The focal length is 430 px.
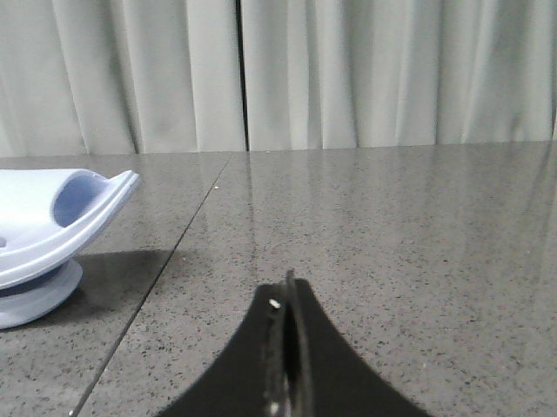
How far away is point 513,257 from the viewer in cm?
35.3

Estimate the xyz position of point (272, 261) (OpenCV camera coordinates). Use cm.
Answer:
(-0.2, 5.4, 36.4)

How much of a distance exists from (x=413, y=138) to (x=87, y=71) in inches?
21.95

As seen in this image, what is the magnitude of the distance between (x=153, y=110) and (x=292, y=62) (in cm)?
25.4

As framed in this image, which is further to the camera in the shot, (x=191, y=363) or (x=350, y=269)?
(x=350, y=269)

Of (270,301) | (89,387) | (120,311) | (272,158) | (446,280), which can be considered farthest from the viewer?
(272,158)

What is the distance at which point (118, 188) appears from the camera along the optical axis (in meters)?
0.305

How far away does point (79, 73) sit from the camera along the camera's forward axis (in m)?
0.719

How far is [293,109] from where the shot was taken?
72.7cm

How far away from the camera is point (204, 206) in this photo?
1.639ft

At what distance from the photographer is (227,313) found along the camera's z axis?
0.974 feet

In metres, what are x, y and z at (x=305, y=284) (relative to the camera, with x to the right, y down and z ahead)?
(0.008, 0.023, 0.112)

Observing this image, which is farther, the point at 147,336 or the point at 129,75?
the point at 129,75

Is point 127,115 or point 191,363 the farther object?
point 127,115

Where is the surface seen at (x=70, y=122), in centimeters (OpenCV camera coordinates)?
(-35.9, -13.4, 75.8)

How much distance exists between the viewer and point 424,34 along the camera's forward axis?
0.667 m

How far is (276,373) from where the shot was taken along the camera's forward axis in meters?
0.078

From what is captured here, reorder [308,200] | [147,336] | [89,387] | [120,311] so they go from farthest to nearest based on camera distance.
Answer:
[308,200] > [120,311] > [147,336] > [89,387]

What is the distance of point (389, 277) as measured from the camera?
33.2cm

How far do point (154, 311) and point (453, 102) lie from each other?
0.610 meters

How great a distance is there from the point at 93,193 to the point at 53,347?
4.31 inches

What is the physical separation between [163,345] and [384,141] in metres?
0.565

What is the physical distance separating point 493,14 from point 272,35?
334 mm
